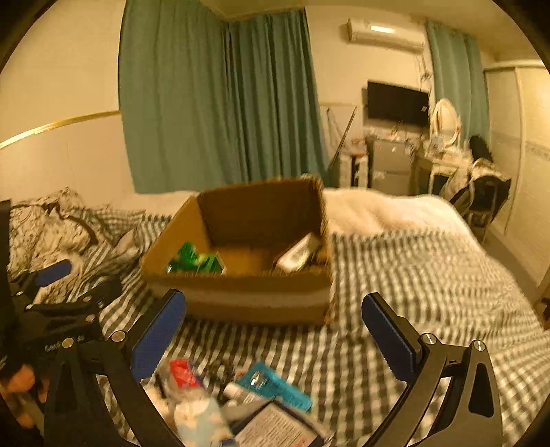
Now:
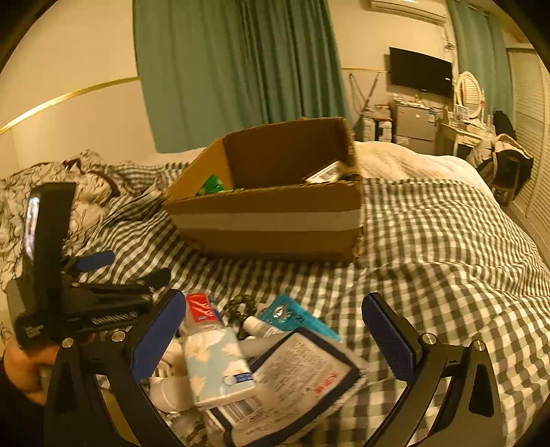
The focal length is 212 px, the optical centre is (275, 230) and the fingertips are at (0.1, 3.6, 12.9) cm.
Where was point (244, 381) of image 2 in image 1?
[228, 444]
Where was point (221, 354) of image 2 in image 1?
[207, 423]
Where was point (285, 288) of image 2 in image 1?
[260, 353]
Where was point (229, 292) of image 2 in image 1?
[208, 354]
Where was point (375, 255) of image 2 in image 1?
[346, 320]
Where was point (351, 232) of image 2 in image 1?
[321, 305]
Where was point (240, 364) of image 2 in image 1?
[224, 431]
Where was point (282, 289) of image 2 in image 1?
[258, 354]
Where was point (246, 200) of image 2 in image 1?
[220, 282]
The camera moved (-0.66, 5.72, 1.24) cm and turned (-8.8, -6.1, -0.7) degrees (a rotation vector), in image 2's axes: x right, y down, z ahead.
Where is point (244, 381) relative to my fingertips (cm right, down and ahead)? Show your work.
In image 1: (228, 444)
Lens distortion: too large to triangulate
Estimated depth: about 13.4 cm
Right of the camera: about -2.4 cm
Down from the camera: about 11.8 cm
From the fingertips = (right, down, depth) - fingertips = (-2.4, 11.8, 13.4) - (0.1, 3.6, 12.9) = (-2.5, 8.2, 0.5) cm
Would closing now pinch that exact spot? no
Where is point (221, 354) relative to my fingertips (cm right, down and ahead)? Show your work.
In image 1: (207, 423)
Lens distortion: too large to triangulate
Estimated depth: about 15.6 cm
Right of the camera: about -4.6 cm
Down from the camera: about 10.7 cm
From the fingertips = (right, down, depth) - fingertips = (-4.6, 10.7, 15.6) - (0.1, 3.6, 12.9) = (-4.7, 7.1, 2.7) cm
Would closing now pinch that exact spot? no
